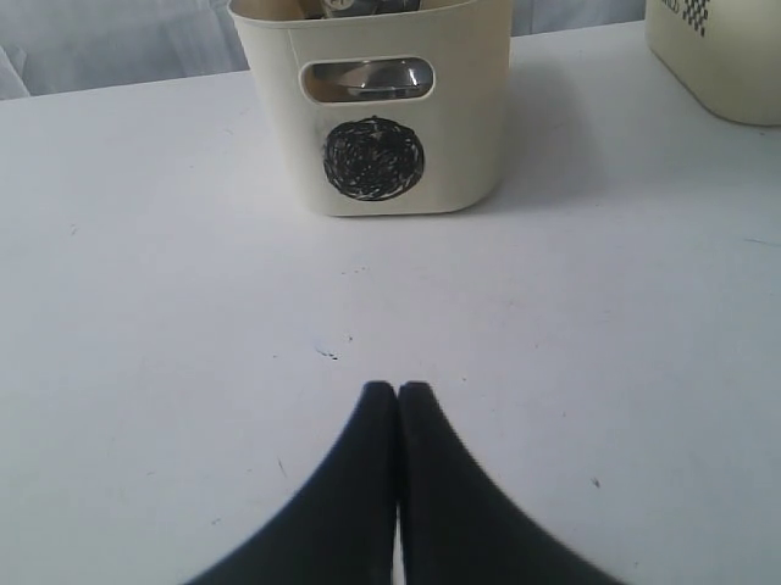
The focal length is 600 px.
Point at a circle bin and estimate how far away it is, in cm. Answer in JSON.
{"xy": [416, 149], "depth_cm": 38.3}
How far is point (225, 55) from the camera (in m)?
0.75
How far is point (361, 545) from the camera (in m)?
0.07
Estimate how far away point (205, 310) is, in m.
0.37
